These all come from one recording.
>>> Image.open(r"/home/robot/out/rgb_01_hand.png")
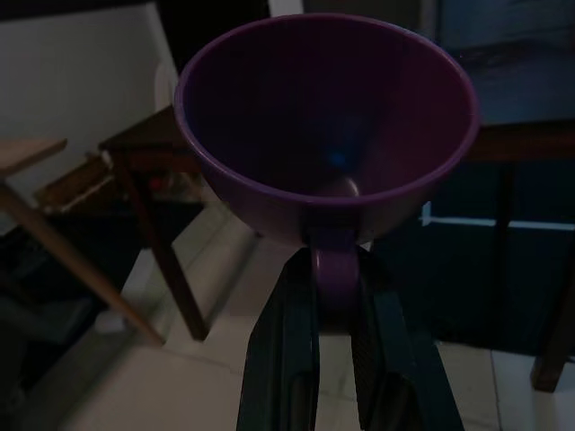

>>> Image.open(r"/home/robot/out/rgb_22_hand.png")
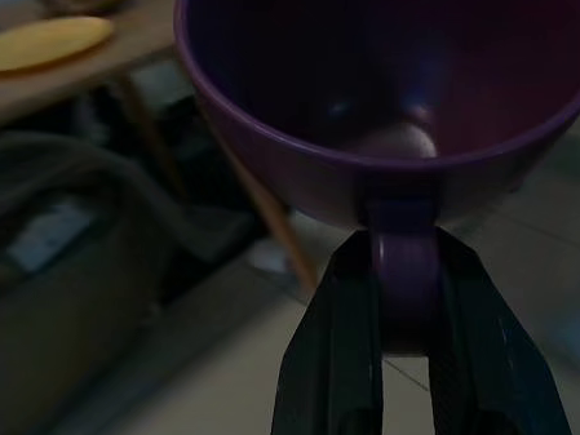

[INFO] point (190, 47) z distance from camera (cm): 9
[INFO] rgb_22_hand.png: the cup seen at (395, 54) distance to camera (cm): 15
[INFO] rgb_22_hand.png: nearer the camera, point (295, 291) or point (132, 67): point (132, 67)
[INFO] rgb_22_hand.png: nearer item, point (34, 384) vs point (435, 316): point (435, 316)
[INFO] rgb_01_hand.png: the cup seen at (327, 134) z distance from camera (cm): 15
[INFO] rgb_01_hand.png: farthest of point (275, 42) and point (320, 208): point (275, 42)
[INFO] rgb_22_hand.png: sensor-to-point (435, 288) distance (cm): 8
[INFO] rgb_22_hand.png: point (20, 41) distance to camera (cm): 83
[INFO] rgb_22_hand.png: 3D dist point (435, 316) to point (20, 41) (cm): 91
